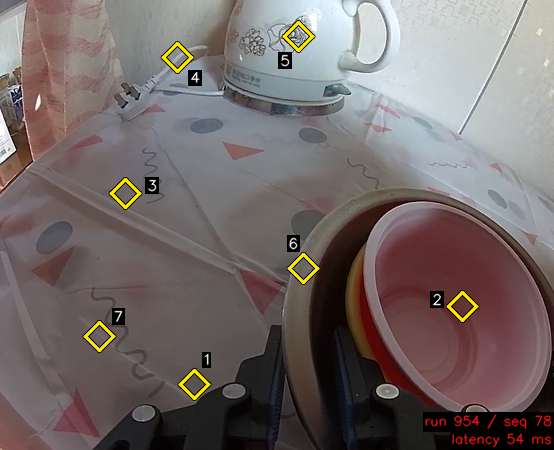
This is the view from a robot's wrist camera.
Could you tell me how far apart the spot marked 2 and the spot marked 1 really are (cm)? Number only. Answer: 15.6
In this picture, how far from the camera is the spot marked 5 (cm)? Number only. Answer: 23.9
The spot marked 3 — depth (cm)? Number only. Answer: 19.7
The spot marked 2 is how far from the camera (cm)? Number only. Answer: 14.8
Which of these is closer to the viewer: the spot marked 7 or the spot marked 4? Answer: spot marked 7
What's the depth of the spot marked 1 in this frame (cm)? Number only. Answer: 12.0
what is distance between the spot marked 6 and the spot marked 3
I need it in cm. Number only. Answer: 15.4
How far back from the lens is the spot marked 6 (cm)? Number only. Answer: 11.3
